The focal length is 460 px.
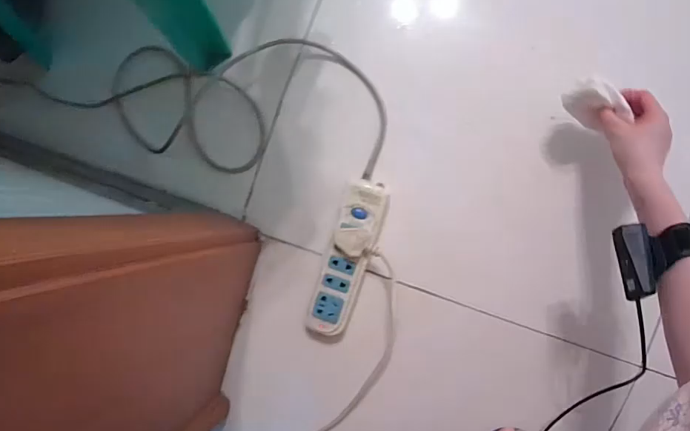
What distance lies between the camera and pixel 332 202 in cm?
56.2

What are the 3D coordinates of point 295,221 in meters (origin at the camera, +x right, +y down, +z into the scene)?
(-0.062, 0.007, 0.573)

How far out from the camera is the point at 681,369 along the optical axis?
12.06 inches

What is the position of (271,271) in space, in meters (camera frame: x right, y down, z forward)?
(-0.095, 0.072, 0.577)

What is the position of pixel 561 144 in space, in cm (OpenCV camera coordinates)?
(27.3, -9.3, 52.4)

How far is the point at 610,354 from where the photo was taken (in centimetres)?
52.6

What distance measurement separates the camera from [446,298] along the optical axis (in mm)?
565

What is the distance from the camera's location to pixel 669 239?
354mm

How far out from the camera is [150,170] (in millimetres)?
592

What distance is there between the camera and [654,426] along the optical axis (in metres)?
0.261

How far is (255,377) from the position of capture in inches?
22.65

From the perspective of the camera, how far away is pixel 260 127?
579mm
